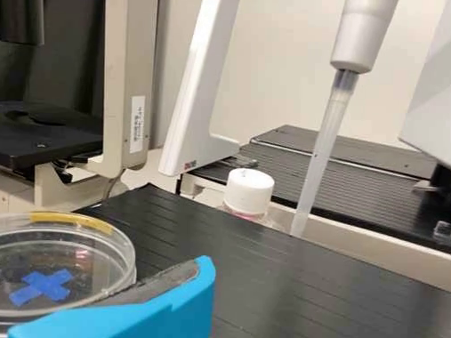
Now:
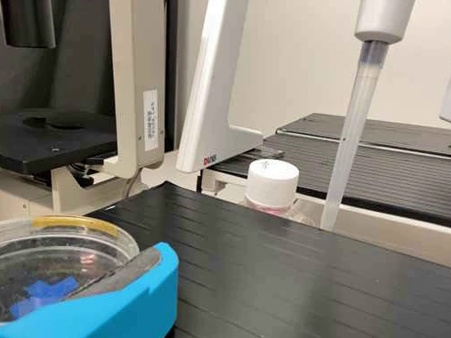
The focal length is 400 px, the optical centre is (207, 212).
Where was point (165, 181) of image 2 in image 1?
[148, 183]
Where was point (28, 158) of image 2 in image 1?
[15, 153]
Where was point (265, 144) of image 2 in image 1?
[241, 153]
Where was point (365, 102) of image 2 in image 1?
[335, 124]
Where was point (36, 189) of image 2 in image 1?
[15, 183]
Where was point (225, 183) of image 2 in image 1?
[203, 188]
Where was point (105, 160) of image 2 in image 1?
[89, 159]
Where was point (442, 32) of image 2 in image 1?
[406, 58]
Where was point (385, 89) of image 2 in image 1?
[351, 107]
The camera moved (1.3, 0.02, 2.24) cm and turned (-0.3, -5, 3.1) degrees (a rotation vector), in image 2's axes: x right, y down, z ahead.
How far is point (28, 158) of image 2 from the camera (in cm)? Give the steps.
In image 1: (15, 153)
Lens distortion: small
With the camera's turn undone = (15, 153) rotated by (0.3, 5, -3.1) degrees = (53, 162)
Disparity in x = 53 - 28 = 25 px
Pixels from centre = 53 - 207 = -154 px
Depth = (focal length * move right - pixels from centre * move ahead) / disparity = (400 * 1.3 - (-154) * 2.24) / 25 = (520 - (-344.96)) / 25 = 864.96 / 25 = 34.6 cm
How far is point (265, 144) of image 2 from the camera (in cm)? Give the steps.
In image 1: (241, 153)
Lens distortion: small
With the camera's turn undone = (241, 153) rotated by (0.3, 5, -3.1) degrees = (273, 147)
Disparity in x = 273 - 265 = 8 px, too small to triangulate
Estimated depth ~ 53.5 cm
